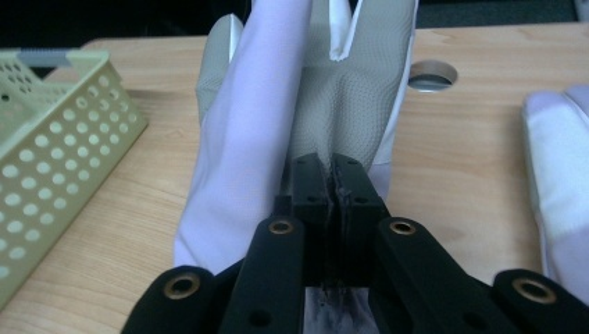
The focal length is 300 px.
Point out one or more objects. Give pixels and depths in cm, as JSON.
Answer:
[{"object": "pale green perforated basket", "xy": [47, 139], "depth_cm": 23.6}]

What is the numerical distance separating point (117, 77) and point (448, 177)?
0.30 m

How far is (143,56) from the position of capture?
43.7cm

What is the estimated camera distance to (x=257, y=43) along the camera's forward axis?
10.7cm

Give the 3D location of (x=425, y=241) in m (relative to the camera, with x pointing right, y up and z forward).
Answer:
(0.029, -0.016, 0.066)

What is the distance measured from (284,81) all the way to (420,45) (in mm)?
278

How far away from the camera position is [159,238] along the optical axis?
0.24 m

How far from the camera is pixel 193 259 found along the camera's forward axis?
4.64 inches

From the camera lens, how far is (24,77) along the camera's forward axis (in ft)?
1.13

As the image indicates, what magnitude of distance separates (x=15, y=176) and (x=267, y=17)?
0.23 m

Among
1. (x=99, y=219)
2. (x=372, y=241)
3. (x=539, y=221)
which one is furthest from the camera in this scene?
(x=99, y=219)

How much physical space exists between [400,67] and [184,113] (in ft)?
0.88

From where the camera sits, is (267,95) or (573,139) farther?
(573,139)

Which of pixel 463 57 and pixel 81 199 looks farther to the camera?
pixel 463 57

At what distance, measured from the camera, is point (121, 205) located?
0.27 m

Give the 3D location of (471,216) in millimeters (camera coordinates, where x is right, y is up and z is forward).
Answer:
(119, -33, 200)

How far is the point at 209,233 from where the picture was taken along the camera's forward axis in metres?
0.12

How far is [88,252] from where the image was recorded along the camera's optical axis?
0.805ft
